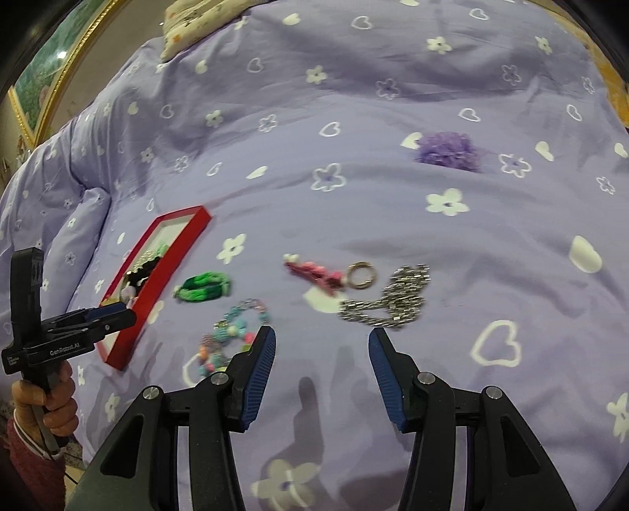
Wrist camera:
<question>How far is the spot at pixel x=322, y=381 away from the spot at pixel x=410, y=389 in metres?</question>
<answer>0.091</answer>
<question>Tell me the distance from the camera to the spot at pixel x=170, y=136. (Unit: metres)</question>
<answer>0.448</answer>
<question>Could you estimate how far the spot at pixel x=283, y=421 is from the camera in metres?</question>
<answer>0.138</answer>
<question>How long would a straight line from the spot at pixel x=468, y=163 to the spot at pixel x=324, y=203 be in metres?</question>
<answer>0.170</answer>
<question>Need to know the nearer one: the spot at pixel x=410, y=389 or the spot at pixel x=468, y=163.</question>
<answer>spot at pixel x=410, y=389</answer>
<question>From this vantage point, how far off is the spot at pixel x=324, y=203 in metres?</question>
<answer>0.264</answer>
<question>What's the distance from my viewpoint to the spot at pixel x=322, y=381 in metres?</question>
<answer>0.152</answer>
